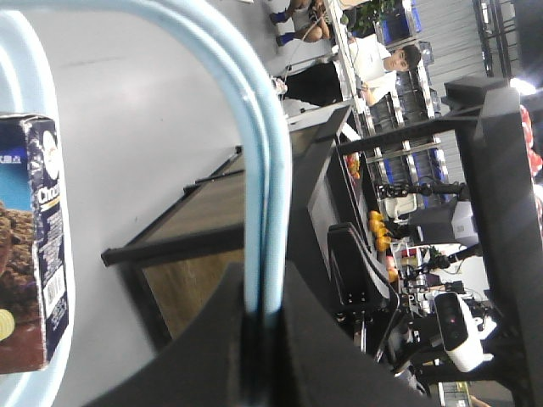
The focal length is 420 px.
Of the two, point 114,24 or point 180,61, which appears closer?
point 114,24

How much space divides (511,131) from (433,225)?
1.724 meters

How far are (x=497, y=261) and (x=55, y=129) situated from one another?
176.7cm

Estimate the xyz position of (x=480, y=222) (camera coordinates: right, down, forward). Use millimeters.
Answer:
(834, 143, 1604)

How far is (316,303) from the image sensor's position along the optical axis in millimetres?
93

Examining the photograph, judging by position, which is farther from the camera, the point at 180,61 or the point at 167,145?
the point at 180,61

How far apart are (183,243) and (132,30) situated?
1.117 meters

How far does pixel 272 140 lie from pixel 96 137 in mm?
1559

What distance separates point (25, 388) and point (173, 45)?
7.114 feet

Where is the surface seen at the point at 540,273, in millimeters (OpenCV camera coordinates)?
(971, 308, 1462)

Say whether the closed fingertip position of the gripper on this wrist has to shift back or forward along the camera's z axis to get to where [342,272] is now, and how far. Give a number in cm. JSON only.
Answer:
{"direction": "forward", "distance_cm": 26.4}

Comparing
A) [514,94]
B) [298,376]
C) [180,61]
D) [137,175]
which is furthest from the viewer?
[180,61]

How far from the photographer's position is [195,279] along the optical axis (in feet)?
4.384

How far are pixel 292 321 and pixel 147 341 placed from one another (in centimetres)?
159.6

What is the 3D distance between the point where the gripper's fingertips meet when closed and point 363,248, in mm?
291

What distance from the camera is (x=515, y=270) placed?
5.073 ft

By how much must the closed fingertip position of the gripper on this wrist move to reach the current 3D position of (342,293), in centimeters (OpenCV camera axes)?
(7.3, 6.9, 26.0)

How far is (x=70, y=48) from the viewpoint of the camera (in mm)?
1507

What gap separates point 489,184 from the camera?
1414 mm

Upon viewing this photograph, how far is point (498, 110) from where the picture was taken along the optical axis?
130.3cm

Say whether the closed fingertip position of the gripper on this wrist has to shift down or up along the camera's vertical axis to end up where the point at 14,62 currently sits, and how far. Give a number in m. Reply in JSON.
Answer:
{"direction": "up", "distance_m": 0.088}

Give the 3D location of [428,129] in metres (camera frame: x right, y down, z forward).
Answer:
(0.651, -0.218, 1.642)

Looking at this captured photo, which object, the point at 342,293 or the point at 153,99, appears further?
the point at 153,99

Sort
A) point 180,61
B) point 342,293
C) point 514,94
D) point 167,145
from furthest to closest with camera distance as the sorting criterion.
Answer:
point 180,61 > point 167,145 > point 514,94 > point 342,293

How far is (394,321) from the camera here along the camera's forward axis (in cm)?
39.5

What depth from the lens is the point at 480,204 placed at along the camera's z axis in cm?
153.5

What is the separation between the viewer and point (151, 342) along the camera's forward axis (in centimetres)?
155.2
